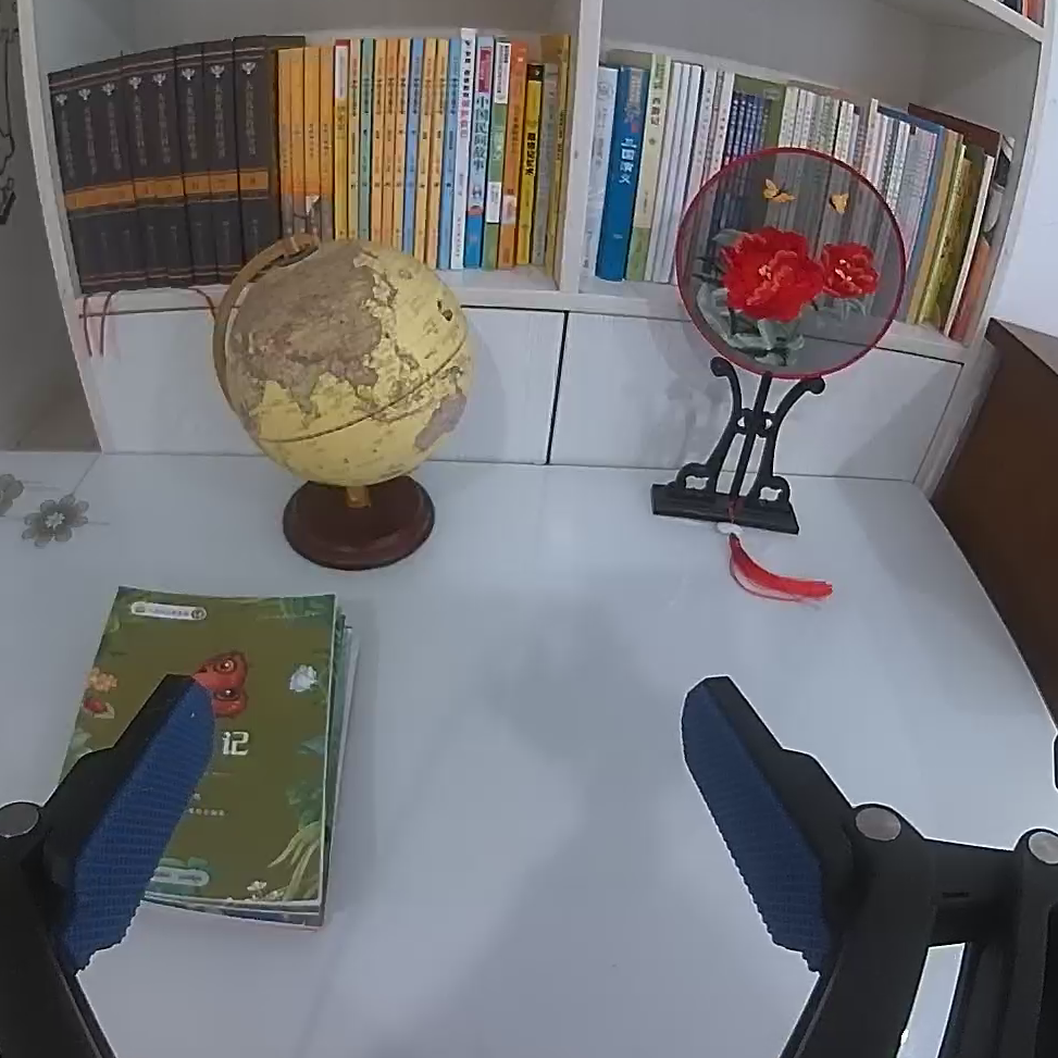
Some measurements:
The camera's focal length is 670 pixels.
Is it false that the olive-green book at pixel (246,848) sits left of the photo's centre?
no
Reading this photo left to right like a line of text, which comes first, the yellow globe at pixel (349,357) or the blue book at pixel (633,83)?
the yellow globe
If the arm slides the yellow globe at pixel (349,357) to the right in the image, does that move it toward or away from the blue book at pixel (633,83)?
toward
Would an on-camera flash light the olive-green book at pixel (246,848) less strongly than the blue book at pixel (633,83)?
no
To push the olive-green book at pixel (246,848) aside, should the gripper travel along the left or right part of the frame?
left
